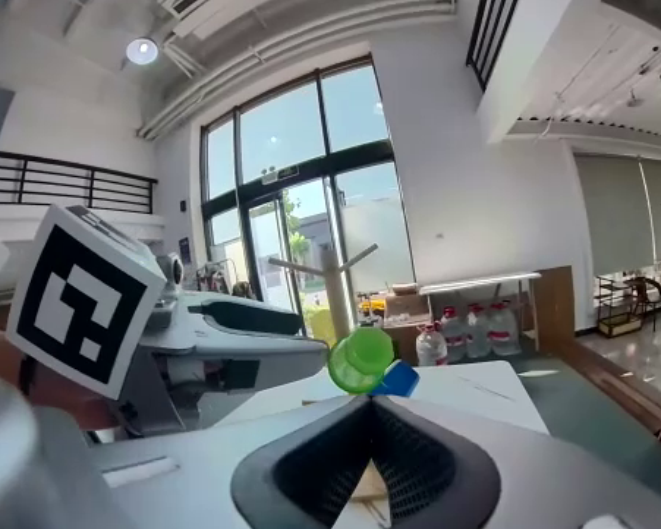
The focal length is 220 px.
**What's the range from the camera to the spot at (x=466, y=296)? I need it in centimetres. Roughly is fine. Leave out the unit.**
195

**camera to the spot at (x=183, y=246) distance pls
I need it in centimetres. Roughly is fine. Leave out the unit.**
380

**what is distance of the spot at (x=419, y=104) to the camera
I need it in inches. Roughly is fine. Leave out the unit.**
95

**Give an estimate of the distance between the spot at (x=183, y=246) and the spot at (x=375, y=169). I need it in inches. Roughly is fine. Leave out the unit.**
138

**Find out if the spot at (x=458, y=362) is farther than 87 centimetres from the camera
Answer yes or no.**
Yes

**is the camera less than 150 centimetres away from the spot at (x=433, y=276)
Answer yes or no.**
No

